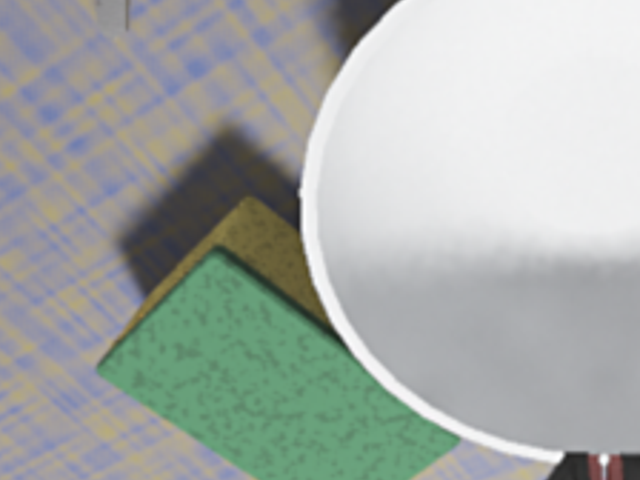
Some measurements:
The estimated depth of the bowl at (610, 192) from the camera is 220 millimetres.
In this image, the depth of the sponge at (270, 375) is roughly 240 millimetres.
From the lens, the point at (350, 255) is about 207 millimetres away.
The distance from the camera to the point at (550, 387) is 222 millimetres.
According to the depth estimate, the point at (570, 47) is 202 millimetres from the camera.
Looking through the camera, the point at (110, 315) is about 286 millimetres away.
